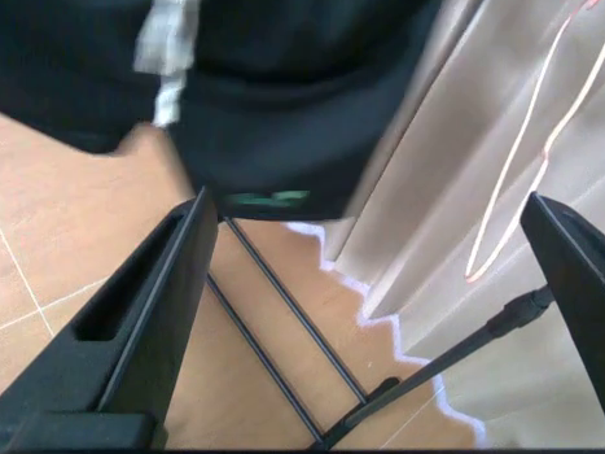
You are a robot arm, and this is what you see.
Prompt: Between the spot at [456, 428] and the spot at [582, 82], what's closest to the camera?
Response: The spot at [582, 82] is nearer.

Prompt: So how far away from us is the spot at [35, 157] in this picture, in inches?
Response: Around 53.0 in.

Prompt: Depth estimate for the spot at [597, 84], please. Give it in inches.
Response: Close to 23.3 in.

Prompt: please estimate depth for the spot at [347, 423]
Give it in inches.
Response: Roughly 42.9 in.

Prompt: Tell me how far into the scene the spot at [224, 256] sits, measured from the camera. Give it in inches.
Response: I'd say 51.1 in.

Prompt: I'd like the distance from the camera to the spot at [319, 400]. Give it in inches.
Response: 44.7 in.

